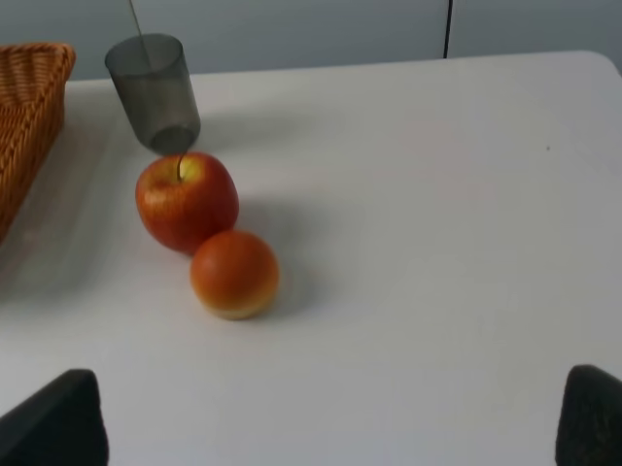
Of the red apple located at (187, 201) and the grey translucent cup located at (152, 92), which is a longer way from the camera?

the grey translucent cup

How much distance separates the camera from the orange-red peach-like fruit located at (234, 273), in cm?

40.9cm

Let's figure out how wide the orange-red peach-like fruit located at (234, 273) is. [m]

0.064m

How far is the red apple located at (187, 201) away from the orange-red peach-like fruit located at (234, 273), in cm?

6.9cm

